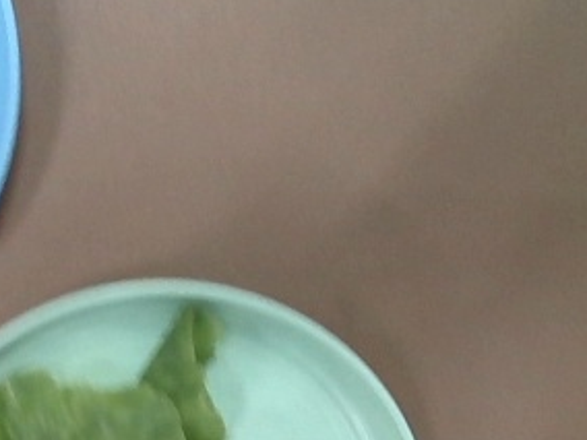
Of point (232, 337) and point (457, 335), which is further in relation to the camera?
point (457, 335)

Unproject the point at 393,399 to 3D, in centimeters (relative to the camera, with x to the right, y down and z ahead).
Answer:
(3.8, 7.0, 31.3)

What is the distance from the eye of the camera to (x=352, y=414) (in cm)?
29.1

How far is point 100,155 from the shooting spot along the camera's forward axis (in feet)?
0.93

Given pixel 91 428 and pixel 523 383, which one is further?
pixel 523 383

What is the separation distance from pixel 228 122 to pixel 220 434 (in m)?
0.11

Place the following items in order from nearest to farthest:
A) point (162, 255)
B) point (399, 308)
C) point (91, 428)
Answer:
point (91, 428)
point (162, 255)
point (399, 308)

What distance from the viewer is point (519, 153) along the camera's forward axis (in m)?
0.32

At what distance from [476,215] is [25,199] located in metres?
0.17

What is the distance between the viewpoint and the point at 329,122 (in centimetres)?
30.3

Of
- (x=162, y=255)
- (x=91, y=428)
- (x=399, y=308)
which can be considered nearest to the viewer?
(x=91, y=428)

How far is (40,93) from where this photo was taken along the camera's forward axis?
278 mm

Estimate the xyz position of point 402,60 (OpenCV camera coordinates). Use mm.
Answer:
(38, -56, 308)

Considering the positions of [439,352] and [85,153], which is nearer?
[85,153]

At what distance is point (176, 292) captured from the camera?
26.5 centimetres

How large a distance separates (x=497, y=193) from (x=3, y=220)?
183mm

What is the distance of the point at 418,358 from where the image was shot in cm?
31.5

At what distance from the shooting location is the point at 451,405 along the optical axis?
31.9 cm

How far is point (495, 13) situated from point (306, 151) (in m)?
0.08

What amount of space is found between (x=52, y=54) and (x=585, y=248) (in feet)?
0.70

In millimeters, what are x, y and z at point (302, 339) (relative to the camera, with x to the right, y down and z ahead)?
(3, 42, 280)

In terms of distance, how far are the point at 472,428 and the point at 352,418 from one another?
0.06 meters

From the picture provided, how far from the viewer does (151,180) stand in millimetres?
289
